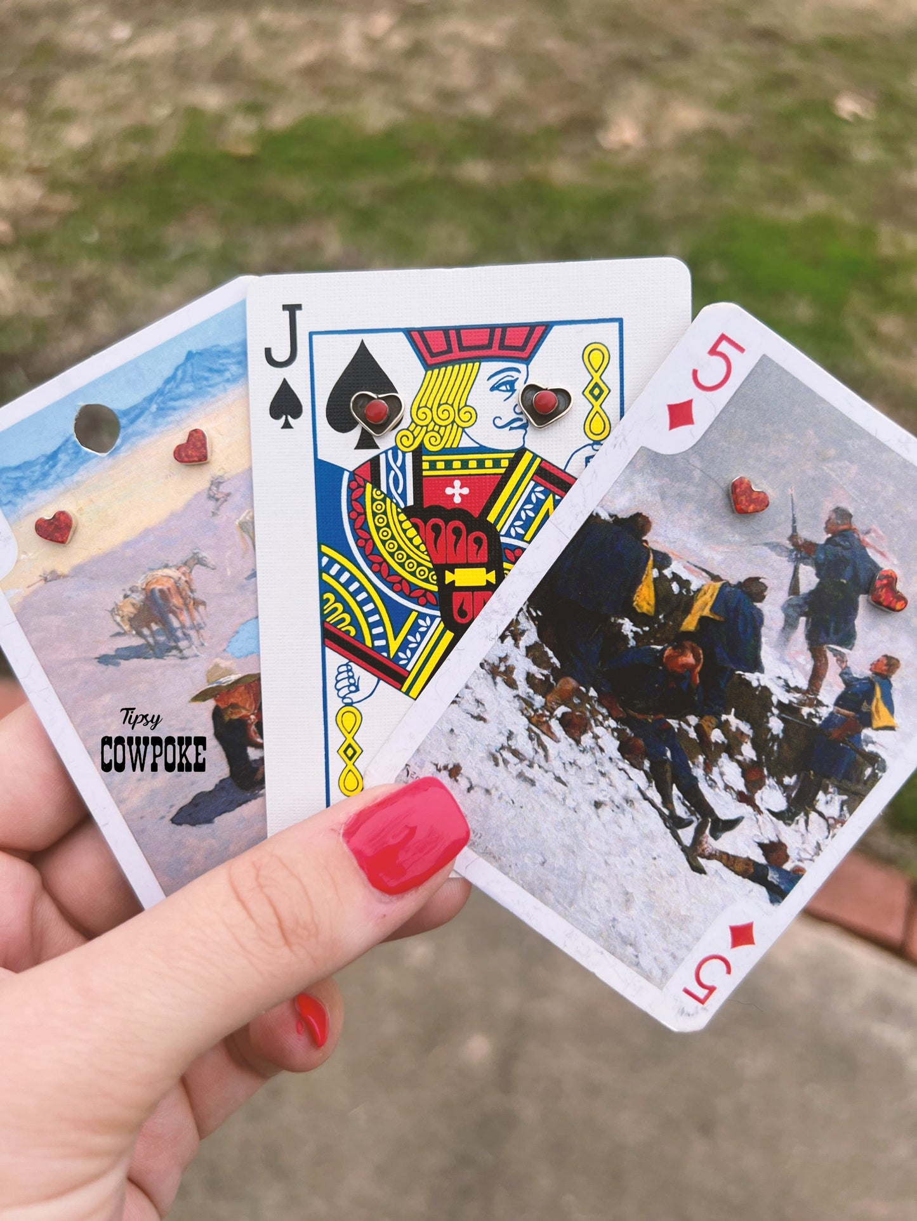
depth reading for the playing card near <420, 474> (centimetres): 16.7
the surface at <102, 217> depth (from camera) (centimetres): 22.9
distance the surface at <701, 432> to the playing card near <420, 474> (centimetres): 4.1
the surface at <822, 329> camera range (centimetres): 21.7
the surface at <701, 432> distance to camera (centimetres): 16.2
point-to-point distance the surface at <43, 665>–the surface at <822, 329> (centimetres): 15.3
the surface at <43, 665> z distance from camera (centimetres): 17.2
